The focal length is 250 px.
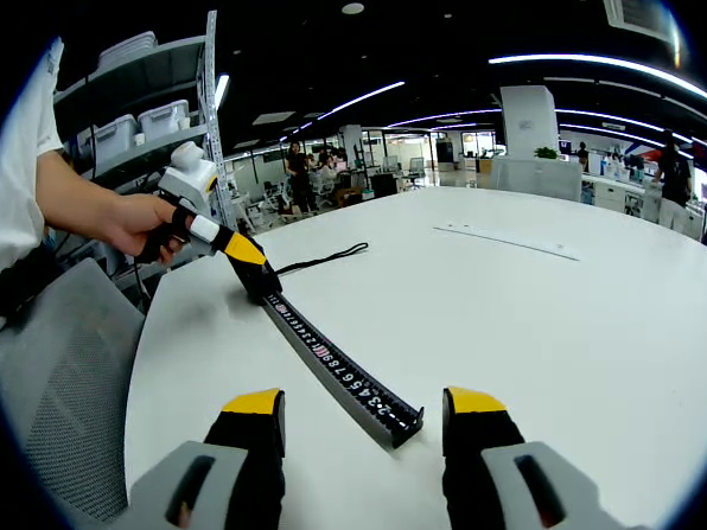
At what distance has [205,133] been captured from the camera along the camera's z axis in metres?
0.880

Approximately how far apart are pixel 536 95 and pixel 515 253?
17.453 ft

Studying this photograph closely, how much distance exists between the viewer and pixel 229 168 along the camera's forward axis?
5147mm

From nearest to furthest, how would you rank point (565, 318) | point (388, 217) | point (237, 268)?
point (565, 318) < point (237, 268) < point (388, 217)

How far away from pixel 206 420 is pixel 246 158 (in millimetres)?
6186

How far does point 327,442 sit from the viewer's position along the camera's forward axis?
130 millimetres

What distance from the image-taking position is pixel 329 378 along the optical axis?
0.174 m

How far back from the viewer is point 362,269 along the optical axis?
14.49 inches

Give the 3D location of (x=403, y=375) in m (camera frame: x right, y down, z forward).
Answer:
(0.038, 0.084, 0.176)

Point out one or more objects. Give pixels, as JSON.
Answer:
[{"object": "metal shelf rack", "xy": [206, 63]}, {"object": "grey mesh chair", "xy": [53, 394]}]

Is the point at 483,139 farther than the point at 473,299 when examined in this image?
Yes

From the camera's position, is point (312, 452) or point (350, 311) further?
point (350, 311)

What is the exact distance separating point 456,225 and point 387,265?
0.738 feet

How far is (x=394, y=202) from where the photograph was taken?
83.5cm

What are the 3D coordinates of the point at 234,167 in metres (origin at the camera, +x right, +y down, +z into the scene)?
(-2.853, -2.318, 5.179)

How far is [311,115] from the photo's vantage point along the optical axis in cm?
497.3

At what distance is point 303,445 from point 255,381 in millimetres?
80

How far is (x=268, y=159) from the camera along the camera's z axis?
211.50 inches
